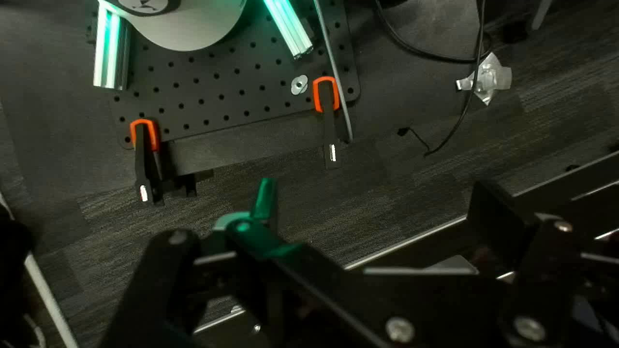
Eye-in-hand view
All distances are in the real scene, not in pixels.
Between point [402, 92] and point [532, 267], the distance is 36.3 cm.
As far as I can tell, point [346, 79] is 41.6 cm from the camera.
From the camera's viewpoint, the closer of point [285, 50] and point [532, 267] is point [532, 267].
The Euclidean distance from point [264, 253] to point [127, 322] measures 3.5 cm.
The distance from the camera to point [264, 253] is 9.7 cm.
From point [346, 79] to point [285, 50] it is 8.0 cm.
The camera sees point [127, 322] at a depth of 7.7 cm.
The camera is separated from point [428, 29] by 41.9 cm.
